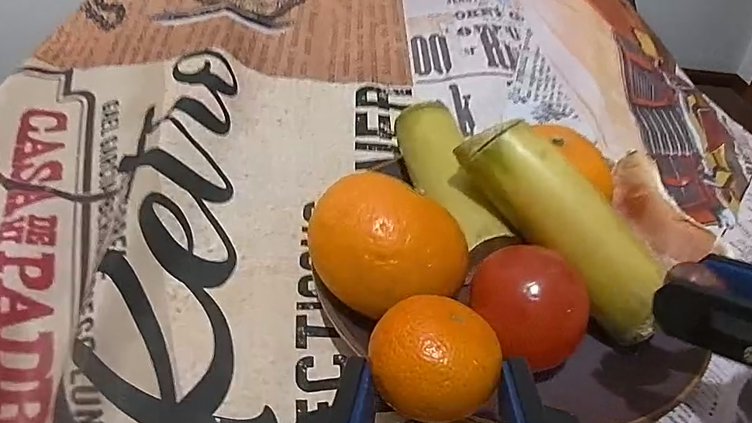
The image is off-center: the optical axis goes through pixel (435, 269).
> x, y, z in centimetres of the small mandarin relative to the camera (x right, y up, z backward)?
(-0.1, -2.7, -11.7)
